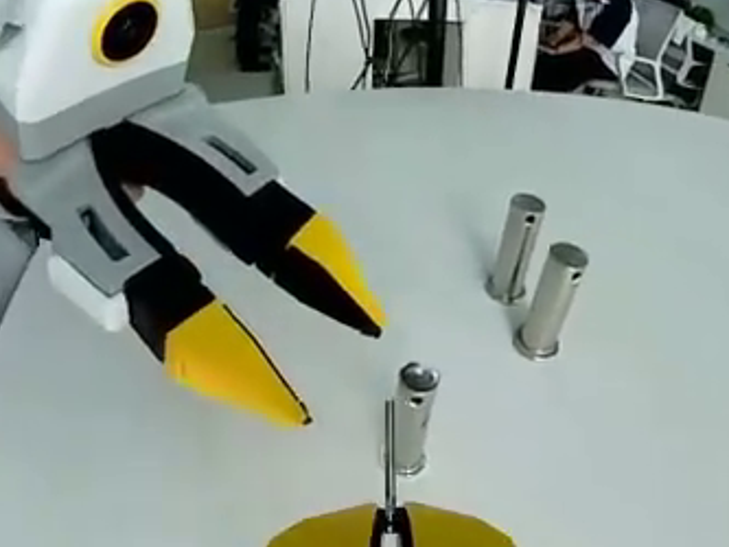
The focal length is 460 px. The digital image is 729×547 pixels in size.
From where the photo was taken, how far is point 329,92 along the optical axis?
552 millimetres

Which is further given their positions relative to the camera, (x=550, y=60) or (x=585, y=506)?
(x=550, y=60)

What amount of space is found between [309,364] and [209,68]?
3.870 metres

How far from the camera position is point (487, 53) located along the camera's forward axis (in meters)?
1.881

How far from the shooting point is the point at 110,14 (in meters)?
0.109

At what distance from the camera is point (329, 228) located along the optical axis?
17.3 cm

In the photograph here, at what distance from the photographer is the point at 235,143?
6.94 inches

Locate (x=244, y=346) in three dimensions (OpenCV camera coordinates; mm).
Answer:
(-36, 21, 133)

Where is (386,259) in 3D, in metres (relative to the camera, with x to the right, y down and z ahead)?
(0.014, -0.009, 0.298)

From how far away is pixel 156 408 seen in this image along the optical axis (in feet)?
0.676

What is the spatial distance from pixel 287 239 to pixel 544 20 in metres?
2.500

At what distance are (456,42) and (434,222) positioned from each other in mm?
1854

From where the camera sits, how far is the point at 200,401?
21.1 centimetres

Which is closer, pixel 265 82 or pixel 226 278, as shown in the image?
pixel 226 278

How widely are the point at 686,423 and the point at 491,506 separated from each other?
12.5 cm

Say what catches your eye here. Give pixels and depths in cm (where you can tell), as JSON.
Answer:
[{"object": "cotter pin", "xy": [386, 475]}, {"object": "single pin", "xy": [414, 414], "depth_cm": 15.3}]

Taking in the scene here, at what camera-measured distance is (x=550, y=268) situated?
20.5cm

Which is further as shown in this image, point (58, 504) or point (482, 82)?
point (482, 82)
